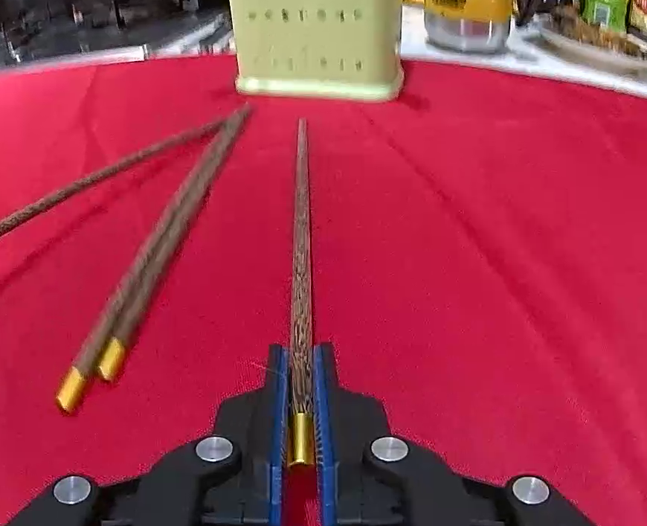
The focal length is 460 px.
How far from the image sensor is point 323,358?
113 mm

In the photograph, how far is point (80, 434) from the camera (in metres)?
0.135

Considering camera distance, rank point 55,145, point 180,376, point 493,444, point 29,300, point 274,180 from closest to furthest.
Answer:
point 493,444 → point 180,376 → point 29,300 → point 274,180 → point 55,145

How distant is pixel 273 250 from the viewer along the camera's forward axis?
0.207 meters

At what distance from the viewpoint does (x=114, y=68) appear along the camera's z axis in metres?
0.463

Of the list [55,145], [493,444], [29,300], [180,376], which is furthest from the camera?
[55,145]

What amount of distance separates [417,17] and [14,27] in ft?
2.779

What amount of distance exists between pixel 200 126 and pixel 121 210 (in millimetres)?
102

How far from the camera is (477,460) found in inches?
5.07

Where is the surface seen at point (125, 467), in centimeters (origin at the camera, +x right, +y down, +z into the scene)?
(-6.3, 6.7, 12.7)

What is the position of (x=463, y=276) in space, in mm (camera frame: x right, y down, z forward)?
(60, 6, 191)

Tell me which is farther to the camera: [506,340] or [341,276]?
[341,276]

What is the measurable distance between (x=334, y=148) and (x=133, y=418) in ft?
0.657

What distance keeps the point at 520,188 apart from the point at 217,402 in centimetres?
19.7

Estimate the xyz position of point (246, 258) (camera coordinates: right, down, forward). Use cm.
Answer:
(-3.4, -0.2, 20.4)

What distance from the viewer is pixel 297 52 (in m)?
0.339

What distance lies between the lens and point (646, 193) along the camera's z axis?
0.785 ft

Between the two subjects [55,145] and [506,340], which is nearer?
[506,340]

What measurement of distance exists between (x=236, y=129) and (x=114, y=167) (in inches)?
3.47

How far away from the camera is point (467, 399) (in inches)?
5.77

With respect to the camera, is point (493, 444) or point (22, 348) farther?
point (22, 348)

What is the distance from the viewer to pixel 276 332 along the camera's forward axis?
17.1 centimetres

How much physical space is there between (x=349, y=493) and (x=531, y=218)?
0.195 metres
